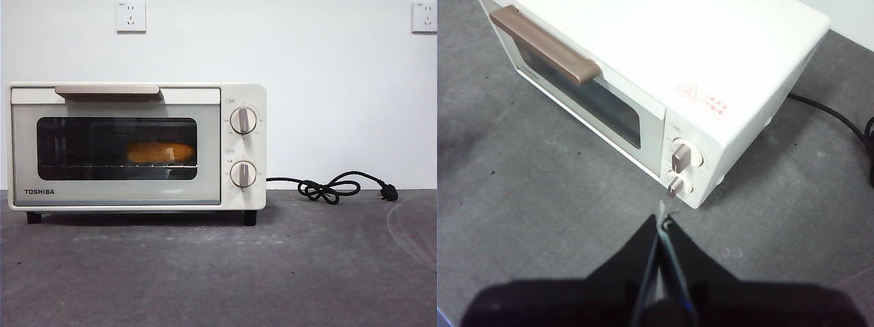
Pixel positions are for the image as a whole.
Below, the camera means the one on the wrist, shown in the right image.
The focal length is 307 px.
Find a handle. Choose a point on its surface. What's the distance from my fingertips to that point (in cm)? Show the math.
Where the fingertips would meet: at (660, 221), depth ≈ 13.4 cm
Handle: at (543, 44), depth ≈ 30.0 cm
Ahead = object depth − fingertip depth = 30.0 − 13.4 = 16.6 cm
Right of the fingertips ≈ -11.4 cm
Down from the fingertips ≈ -14.0 cm
Distance = √(ahead² + right² + down²) = √(16.6² + (-11.4)² + (-14.0)²) = 24.5 cm
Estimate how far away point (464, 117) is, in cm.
47.7
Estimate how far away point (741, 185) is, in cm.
45.5
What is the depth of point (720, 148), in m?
0.257
